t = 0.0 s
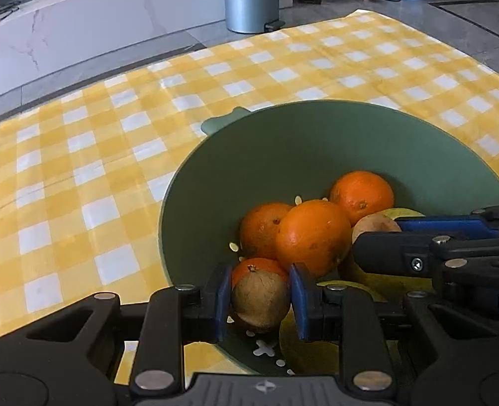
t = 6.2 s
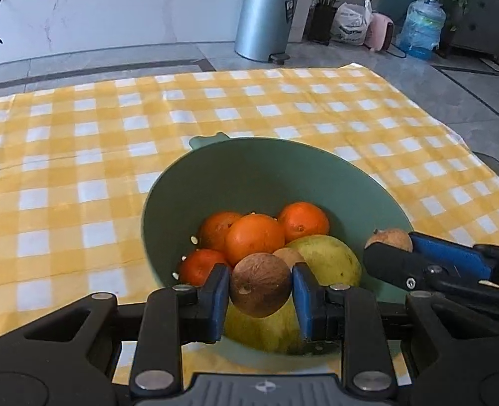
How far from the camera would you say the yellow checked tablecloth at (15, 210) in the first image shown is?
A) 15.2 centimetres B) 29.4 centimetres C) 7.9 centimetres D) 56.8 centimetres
B) 29.4 centimetres
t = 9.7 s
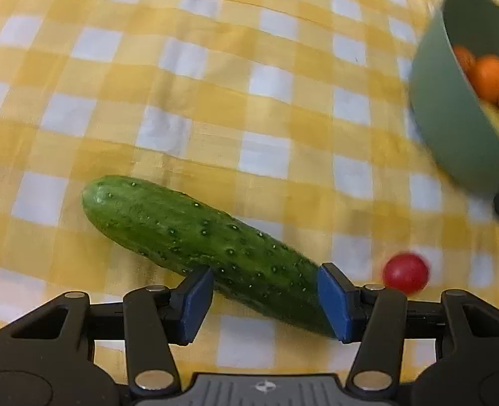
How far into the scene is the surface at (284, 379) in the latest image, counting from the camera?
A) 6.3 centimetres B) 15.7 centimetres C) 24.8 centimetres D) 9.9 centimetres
A) 6.3 centimetres
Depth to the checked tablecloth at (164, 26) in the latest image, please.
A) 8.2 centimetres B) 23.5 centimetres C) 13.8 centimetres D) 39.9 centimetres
B) 23.5 centimetres
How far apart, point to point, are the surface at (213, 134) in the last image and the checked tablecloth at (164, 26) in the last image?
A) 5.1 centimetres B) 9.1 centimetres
B) 9.1 centimetres
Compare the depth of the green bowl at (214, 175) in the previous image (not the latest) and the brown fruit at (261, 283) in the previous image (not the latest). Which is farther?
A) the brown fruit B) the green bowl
B) the green bowl
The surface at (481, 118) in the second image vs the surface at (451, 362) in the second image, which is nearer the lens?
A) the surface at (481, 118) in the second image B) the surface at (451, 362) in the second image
B) the surface at (451, 362) in the second image
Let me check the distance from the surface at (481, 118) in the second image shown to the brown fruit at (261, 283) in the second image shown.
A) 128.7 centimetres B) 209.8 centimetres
B) 209.8 centimetres
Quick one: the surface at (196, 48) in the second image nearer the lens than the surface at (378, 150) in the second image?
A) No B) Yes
A) No
